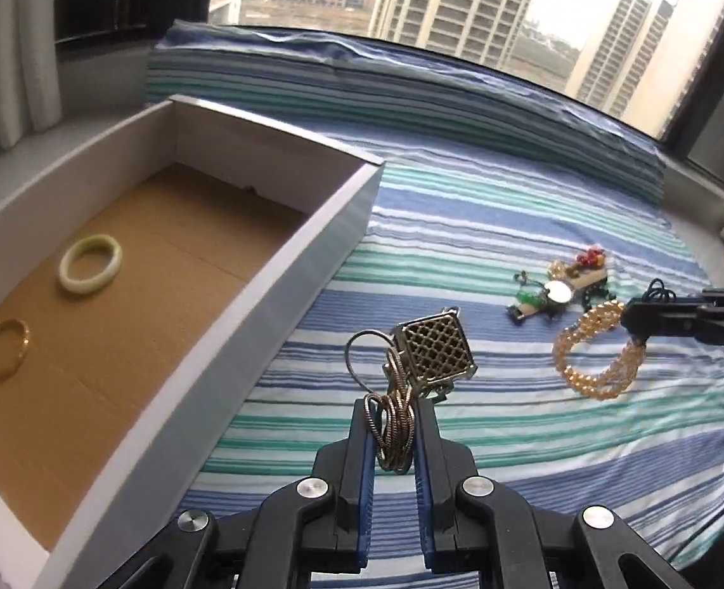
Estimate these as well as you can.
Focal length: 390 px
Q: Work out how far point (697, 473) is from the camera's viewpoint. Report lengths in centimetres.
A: 30.3 cm
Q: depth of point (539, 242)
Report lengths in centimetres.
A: 52.7 cm
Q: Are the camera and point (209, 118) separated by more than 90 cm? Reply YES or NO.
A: NO
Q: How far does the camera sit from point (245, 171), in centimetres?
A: 44.9 cm
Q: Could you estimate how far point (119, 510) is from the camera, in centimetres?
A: 15.4 cm
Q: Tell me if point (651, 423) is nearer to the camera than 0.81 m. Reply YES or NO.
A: YES
